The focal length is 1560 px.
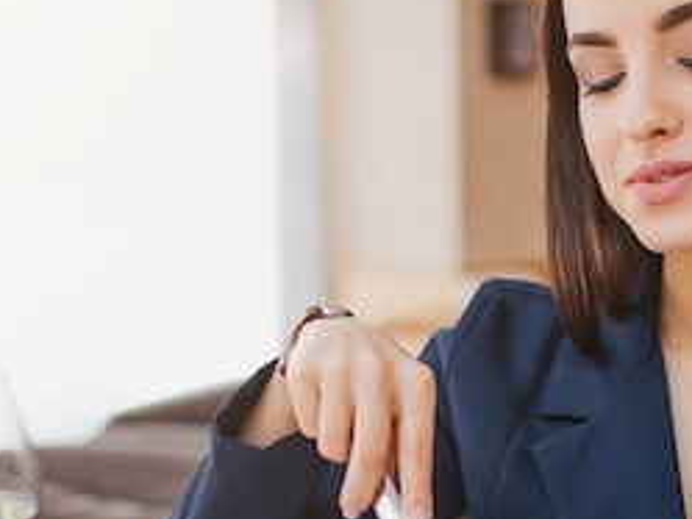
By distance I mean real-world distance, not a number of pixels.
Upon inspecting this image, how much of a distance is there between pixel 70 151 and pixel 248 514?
2.99 meters

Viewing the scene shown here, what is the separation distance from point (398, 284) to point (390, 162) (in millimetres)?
347

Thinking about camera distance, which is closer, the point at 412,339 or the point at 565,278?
the point at 565,278

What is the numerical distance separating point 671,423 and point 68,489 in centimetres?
142

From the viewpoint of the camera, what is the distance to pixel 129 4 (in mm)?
4254

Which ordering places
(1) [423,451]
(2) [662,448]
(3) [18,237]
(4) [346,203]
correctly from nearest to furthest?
(1) [423,451]
(2) [662,448]
(3) [18,237]
(4) [346,203]

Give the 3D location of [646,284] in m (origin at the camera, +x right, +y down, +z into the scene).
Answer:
(0.26, 0.02, 1.32)

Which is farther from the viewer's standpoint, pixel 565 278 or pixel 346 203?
pixel 346 203

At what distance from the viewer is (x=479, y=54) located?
441 centimetres

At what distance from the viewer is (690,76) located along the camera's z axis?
1.13 meters

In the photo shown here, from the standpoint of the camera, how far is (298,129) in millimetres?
4455

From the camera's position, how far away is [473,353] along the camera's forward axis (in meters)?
1.34

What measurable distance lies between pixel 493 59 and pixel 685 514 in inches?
132

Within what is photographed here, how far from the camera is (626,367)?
49.9 inches

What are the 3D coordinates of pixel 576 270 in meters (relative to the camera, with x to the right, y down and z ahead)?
(0.20, 0.01, 1.34)

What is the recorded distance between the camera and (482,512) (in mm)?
1287

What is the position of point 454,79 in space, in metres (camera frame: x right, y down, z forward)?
(0.30, -0.49, 4.30)

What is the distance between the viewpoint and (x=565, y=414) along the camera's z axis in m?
1.28

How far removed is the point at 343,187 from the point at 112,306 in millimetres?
790

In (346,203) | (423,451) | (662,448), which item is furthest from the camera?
(346,203)

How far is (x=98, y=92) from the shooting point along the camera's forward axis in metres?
4.15

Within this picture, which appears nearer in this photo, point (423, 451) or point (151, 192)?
point (423, 451)

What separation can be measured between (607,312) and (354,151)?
10.5 feet
